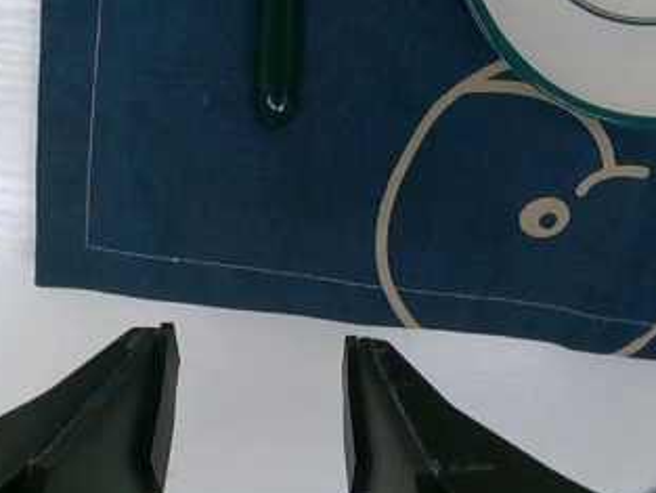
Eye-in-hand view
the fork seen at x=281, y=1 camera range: 27.8 centimetres.
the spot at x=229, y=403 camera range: 36.0 centimetres.
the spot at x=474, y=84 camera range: 30.3 centimetres.
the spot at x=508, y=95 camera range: 30.7 centimetres.
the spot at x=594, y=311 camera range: 35.5 centimetres.
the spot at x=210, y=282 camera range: 32.8 centimetres.
